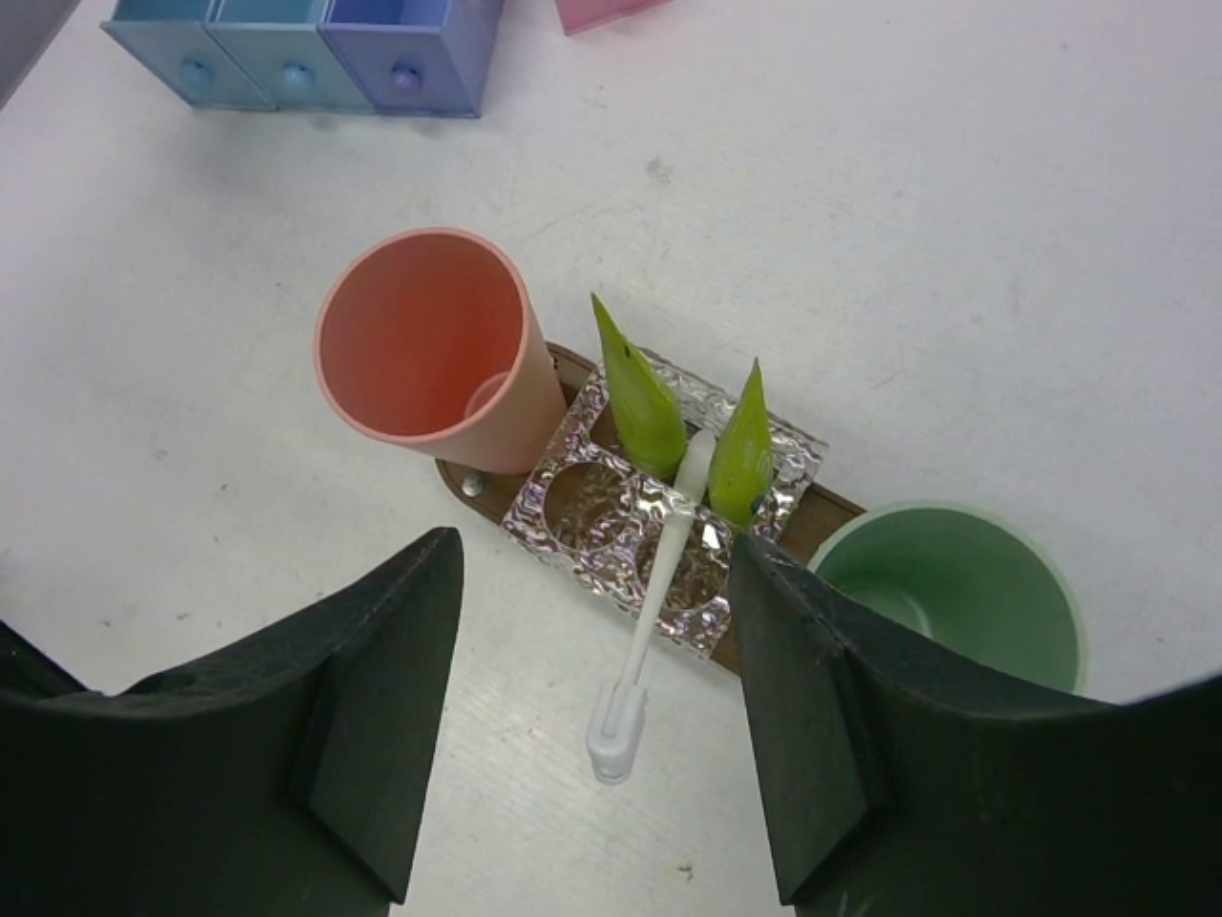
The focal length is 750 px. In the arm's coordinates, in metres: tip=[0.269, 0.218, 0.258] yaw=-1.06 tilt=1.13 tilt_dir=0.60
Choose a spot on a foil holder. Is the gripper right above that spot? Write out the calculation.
Foil holder: at (575, 499)
Where the gripper would land: (666, 598)
Error right in the picture ≈ -0.037 m
Error up in the picture ≈ 0.041 m
Picture right, in the arm's axes = (cos(yaw), sin(yaw)) = (cos(-1.06), sin(-1.06)) = (0.489, -0.872)
Picture up, in the arm's axes = (-sin(yaw), cos(yaw)) = (0.872, 0.489)
Move = error right × picture right + error up × picture up = -0.037 × (0.489, -0.872) + 0.041 × (0.872, 0.489) = (0.018, 0.052) m
Target = tip + move = (0.269, 0.218) + (0.018, 0.052) = (0.287, 0.270) m
Distance to move = √(0.018² + 0.052²) = 0.055 m
Lined up (within 0.02 m)? 0.055 ≥ 0.02, so no
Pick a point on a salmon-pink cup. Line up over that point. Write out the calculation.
Salmon-pink cup: at (411, 348)
Where the gripper would land: (666, 598)
Error right in the picture ≈ -0.117 m
Error up in the picture ≈ 0.115 m
Picture right, in the arm's axes = (cos(yaw), sin(yaw)) = (cos(-1.06), sin(-1.06)) = (0.489, -0.872)
Picture up, in the arm's axes = (-sin(yaw), cos(yaw)) = (0.872, 0.489)
Move = error right × picture right + error up × picture up = -0.117 × (0.489, -0.872) + 0.115 × (0.872, 0.489) = (0.043, 0.158) m
Target = tip + move = (0.269, 0.218) + (0.043, 0.158) = (0.312, 0.376) m
Distance to move = √(0.043² + 0.158²) = 0.164 m
Lined up before the move (within 0.02 m)? 0.164 ≥ 0.02, so no
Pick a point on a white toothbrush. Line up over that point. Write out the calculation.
White toothbrush: at (663, 554)
Where the gripper would land: (666, 598)
Error right in the picture ≈ -0.001 m
Error up in the picture ≈ 0.017 m
Picture right, in the arm's axes = (cos(yaw), sin(yaw)) = (cos(-1.06), sin(-1.06)) = (0.489, -0.872)
Picture up, in the arm's axes = (-sin(yaw), cos(yaw)) = (0.872, 0.489)
Move = error right × picture right + error up × picture up = -0.001 × (0.489, -0.872) + 0.017 × (0.872, 0.489) = (0.014, 0.009) m
Target = tip + move = (0.269, 0.218) + (0.014, 0.009) = (0.283, 0.227) m
Distance to move = √(0.014² + 0.009²) = 0.017 m
Lined up before the move (within 0.02 m)? 0.017 < 0.02, so yes
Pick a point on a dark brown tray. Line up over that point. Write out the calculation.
Dark brown tray: at (818, 512)
Where the gripper would land: (666, 598)
Error right in the picture ≈ 0.068 m
Error up in the picture ≈ 0.047 m
Picture right, in the arm's axes = (cos(yaw), sin(yaw)) = (cos(-1.06), sin(-1.06)) = (0.489, -0.872)
Picture up, in the arm's axes = (-sin(yaw), cos(yaw)) = (0.872, 0.489)
Move = error right × picture right + error up × picture up = 0.068 × (0.489, -0.872) + 0.047 × (0.872, 0.489) = (0.074, -0.036) m
Target = tip + move = (0.269, 0.218) + (0.074, -0.036) = (0.343, 0.182) m
Distance to move = √(0.074² + (-0.036)²) = 0.082 m
Lined up before the move (within 0.02 m)? 0.082 ≥ 0.02, so no
